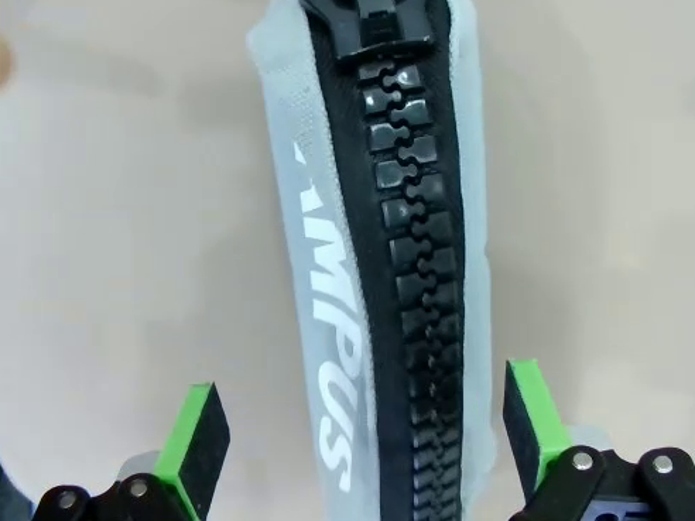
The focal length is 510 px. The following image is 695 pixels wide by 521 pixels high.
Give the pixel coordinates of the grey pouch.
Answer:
[328, 249]

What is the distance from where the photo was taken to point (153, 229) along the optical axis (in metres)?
0.204

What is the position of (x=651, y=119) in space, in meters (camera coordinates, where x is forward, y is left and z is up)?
(0.190, -0.133, 0.059)

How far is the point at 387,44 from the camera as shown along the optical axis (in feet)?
0.335

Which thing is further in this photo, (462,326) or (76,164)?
(76,164)

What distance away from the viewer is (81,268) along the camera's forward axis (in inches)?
8.25

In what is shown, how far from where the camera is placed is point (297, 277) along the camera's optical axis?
0.211 m

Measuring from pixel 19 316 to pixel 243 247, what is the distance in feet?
0.413

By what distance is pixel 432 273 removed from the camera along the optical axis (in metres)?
0.110

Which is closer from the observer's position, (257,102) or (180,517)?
(180,517)

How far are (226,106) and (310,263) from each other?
0.233 ft

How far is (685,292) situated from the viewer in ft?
0.711

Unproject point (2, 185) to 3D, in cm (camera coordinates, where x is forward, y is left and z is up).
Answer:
(19.6, 15.8, 3.3)

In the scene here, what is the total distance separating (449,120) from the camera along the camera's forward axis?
0.104 m

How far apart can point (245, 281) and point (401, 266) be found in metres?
0.116

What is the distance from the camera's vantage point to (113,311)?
21.6cm

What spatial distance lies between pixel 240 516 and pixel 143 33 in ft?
0.813

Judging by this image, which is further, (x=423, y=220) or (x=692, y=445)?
(x=692, y=445)
